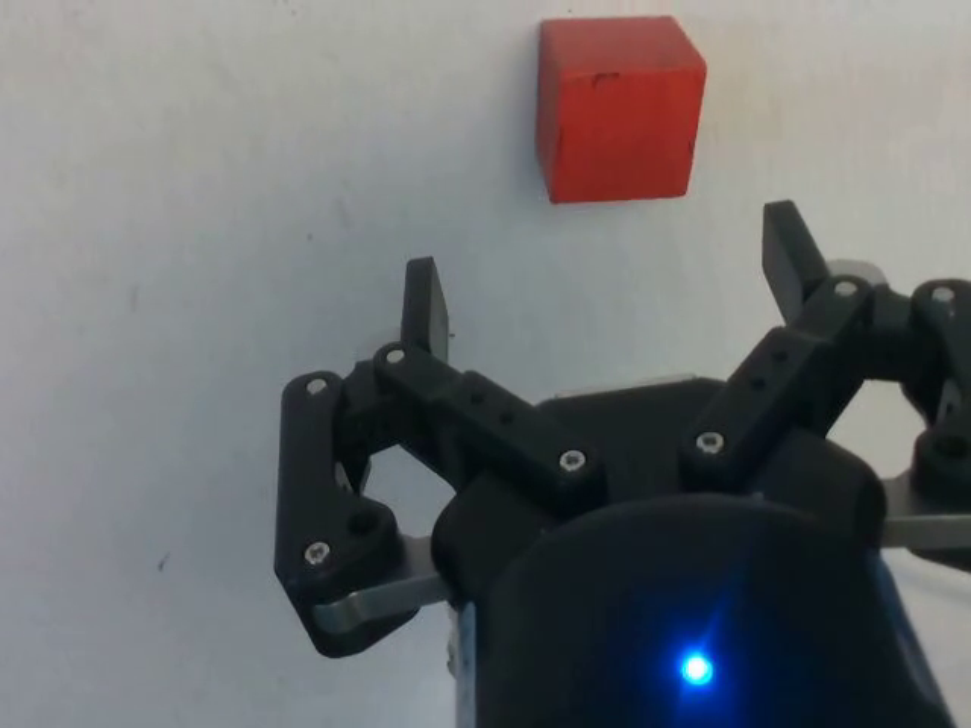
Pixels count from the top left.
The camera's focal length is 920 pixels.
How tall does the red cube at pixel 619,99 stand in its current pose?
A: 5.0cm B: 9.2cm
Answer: A
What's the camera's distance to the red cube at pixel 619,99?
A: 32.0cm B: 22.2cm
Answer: A
